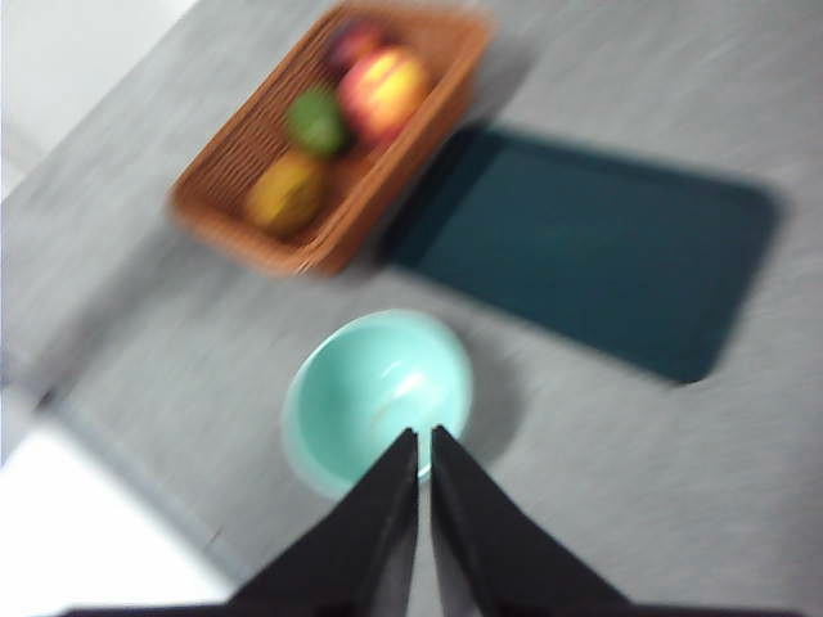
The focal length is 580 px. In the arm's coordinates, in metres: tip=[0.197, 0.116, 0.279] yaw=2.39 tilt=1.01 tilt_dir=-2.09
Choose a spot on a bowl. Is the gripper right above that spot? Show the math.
Bowl: at (392, 372)
Going straight down, the gripper lands at: (575, 606)
Error right in the picture: about -0.106 m
Error up in the picture: about 0.153 m
Picture right, in the arm's axes = (cos(yaw), sin(yaw)) = (cos(2.39), sin(2.39)) = (-0.731, 0.683)
Picture up, in the arm's axes = (-sin(yaw), cos(yaw)) = (-0.683, -0.731)
Move = error right * picture right + error up * picture up = -0.106 * (-0.731, 0.683) + 0.153 * (-0.683, -0.731) = (-0.027, -0.184) m
Target = tip + move = (0.197, 0.116) + (-0.027, -0.184) = (0.170, -0.068) m
Length of the move = sqrt((-0.027)^2 + (-0.184)^2) = 0.186 m
Lined up (within 0.02 m)? 0.186 >= 0.02, so no
